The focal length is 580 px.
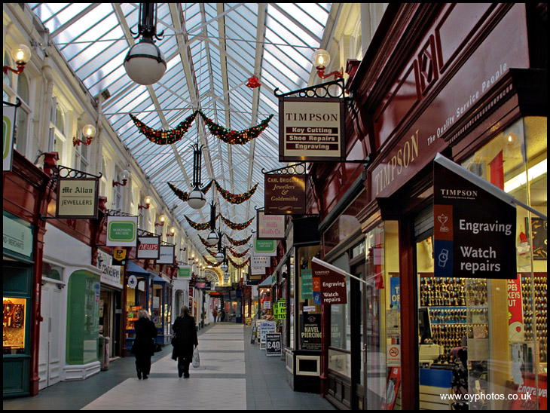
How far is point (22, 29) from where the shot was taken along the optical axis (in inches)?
448

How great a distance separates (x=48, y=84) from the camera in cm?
1269

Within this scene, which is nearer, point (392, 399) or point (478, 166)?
point (478, 166)

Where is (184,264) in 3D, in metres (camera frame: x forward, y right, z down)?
(38.94, -6.02, 3.90)

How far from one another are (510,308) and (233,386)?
8.81m

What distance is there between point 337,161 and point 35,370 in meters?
7.24

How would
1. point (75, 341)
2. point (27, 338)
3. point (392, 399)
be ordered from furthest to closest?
1. point (75, 341)
2. point (27, 338)
3. point (392, 399)

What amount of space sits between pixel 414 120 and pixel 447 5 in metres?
1.20

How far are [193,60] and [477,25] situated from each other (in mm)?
15437

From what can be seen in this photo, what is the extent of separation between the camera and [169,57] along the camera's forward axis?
1633 centimetres

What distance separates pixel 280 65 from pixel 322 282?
337 inches

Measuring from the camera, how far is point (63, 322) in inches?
519

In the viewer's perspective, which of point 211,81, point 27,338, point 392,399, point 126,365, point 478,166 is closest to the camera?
point 478,166

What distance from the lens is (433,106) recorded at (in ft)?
17.5

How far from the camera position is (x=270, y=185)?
1170 centimetres

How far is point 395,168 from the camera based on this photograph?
6465 millimetres

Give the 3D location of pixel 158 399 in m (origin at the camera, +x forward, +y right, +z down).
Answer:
(9.97, -1.99, 3.31)

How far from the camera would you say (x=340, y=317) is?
10.1 metres

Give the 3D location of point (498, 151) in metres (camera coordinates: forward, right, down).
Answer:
(3.93, 1.50, -0.37)

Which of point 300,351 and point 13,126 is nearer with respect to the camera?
point 13,126

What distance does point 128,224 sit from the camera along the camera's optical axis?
1524 centimetres

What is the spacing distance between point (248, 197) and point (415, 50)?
48.0 ft

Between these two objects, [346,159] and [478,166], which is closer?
[478,166]
